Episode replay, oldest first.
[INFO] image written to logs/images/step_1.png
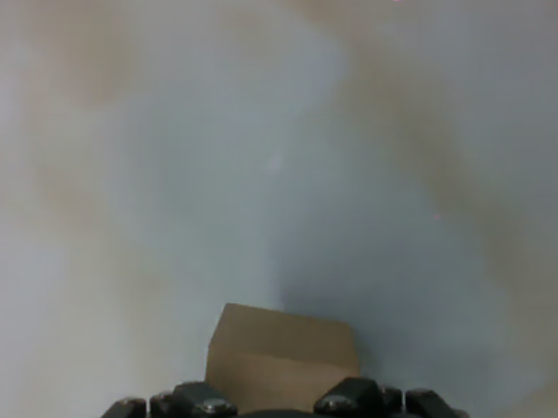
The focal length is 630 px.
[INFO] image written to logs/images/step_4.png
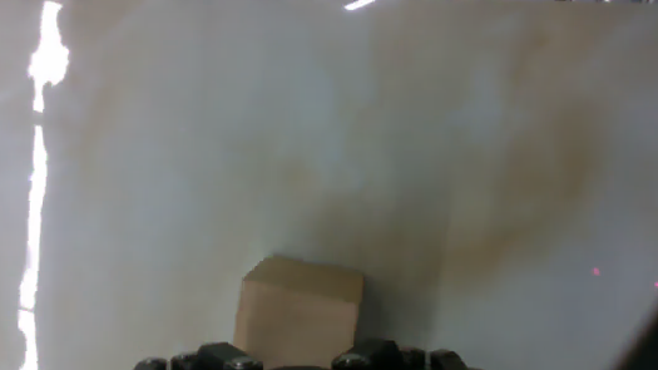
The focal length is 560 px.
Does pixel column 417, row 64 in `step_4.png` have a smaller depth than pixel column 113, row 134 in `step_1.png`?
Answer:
no
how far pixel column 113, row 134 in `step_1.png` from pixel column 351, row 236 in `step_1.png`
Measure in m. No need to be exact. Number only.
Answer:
0.11
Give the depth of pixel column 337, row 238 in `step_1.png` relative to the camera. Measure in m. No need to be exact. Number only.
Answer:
0.27
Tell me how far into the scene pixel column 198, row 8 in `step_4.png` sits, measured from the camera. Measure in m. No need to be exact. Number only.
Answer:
0.32
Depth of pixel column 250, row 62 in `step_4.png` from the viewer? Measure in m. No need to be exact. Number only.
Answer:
0.32
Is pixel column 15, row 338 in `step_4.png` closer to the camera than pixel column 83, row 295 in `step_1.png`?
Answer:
no
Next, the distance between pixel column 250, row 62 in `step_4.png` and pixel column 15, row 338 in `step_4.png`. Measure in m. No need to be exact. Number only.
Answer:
0.22
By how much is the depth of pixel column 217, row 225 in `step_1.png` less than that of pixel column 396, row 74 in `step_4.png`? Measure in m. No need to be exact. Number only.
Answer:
0.05
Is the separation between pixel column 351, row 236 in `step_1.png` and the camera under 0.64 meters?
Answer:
yes
